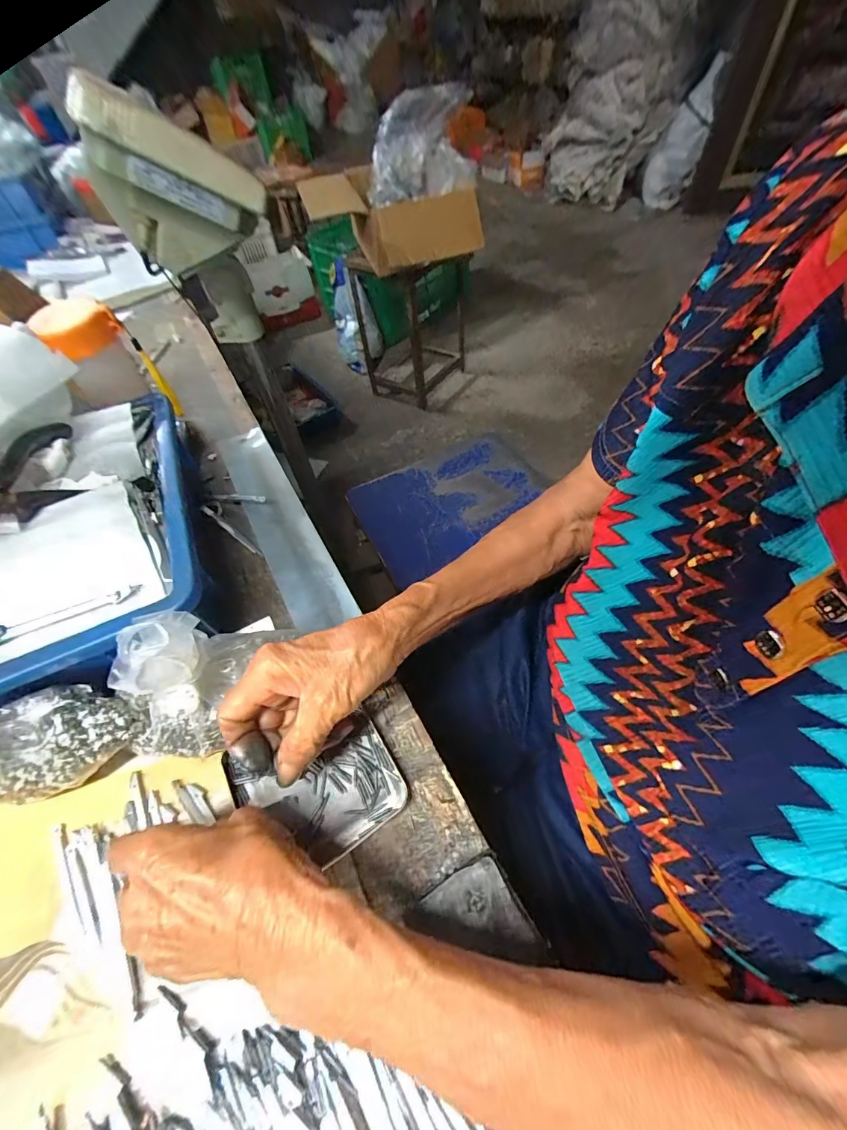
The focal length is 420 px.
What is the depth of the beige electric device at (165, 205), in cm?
48.8
